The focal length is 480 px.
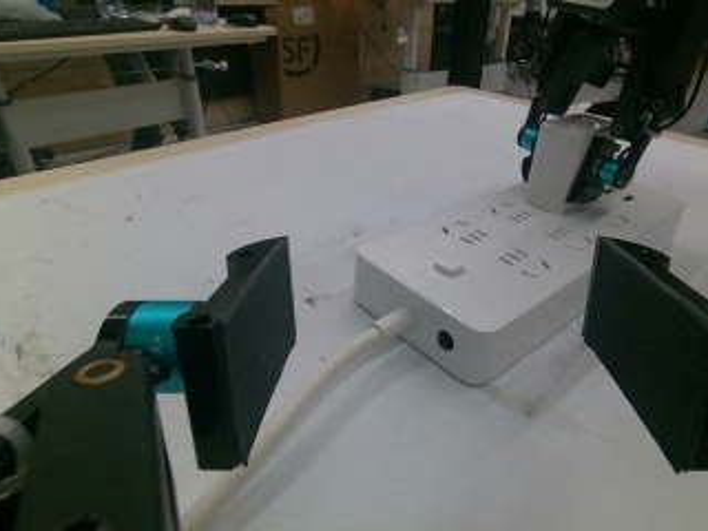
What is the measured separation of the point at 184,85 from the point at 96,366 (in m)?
1.933

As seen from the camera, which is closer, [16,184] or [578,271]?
[578,271]

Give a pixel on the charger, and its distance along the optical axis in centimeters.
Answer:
(565,167), 26.7 centimeters

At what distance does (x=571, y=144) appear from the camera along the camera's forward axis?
10.27 inches

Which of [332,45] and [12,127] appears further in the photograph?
[332,45]

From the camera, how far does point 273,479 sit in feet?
0.545

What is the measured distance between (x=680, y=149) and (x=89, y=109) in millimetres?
1738

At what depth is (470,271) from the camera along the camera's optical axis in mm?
222

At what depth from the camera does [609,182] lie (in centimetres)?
25.8

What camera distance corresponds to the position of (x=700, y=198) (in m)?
0.376

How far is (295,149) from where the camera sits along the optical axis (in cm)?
45.4

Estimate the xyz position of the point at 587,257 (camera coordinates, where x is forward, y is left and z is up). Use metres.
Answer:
(0.234, -0.119, 0.004)

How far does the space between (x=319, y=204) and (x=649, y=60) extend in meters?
0.223

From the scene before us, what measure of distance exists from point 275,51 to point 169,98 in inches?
31.64

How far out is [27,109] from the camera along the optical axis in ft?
5.096

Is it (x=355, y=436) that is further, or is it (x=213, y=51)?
(x=213, y=51)

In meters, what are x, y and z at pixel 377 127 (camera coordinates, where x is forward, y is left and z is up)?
(0.521, -0.026, 0.150)

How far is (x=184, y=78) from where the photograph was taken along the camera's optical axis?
178.6 cm
